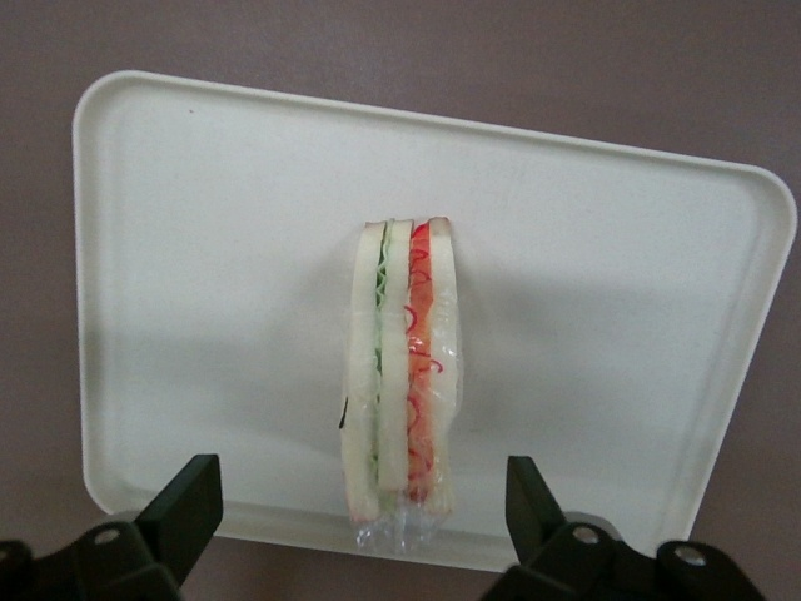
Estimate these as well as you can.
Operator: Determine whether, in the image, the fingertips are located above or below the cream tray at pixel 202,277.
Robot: In the image, the fingertips are below the cream tray at pixel 202,277.
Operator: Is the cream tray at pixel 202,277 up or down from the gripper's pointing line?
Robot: You'd move up.
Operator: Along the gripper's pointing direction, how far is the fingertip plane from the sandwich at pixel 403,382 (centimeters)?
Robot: 4.2 cm.
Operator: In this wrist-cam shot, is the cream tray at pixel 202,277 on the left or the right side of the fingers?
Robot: It's left for the cream tray at pixel 202,277.
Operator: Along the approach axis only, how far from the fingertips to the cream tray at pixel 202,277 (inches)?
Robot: 4.7 in along the approach axis.
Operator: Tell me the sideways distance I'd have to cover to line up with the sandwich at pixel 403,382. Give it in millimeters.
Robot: It's 12 mm to the right.
